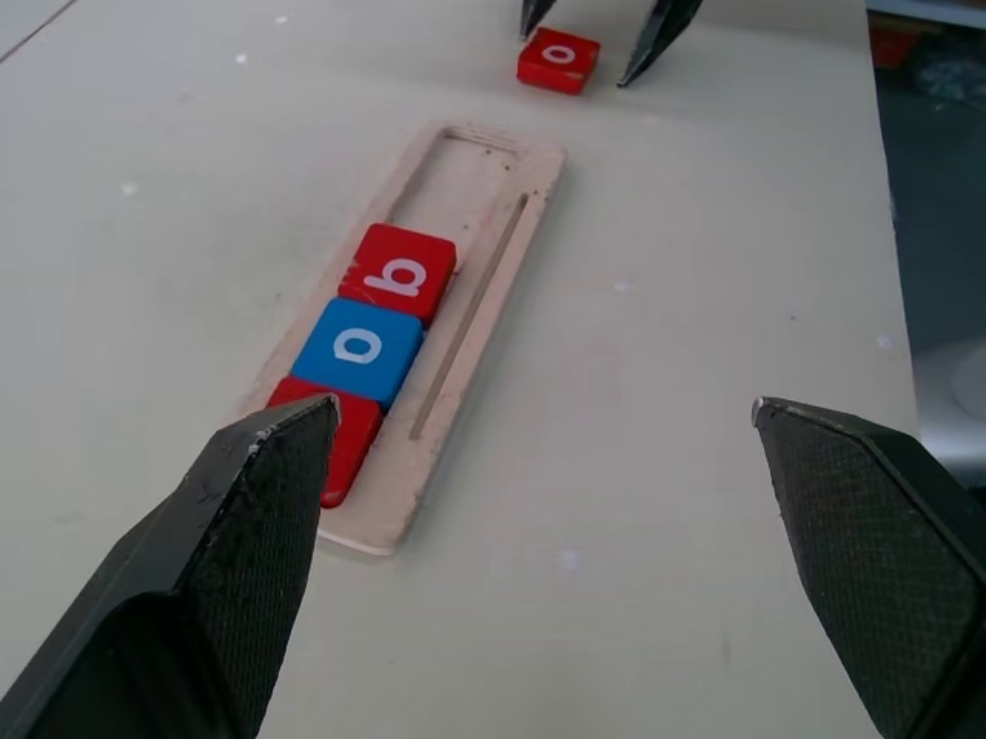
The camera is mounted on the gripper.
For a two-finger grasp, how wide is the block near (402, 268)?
About 3.2 centimeters.

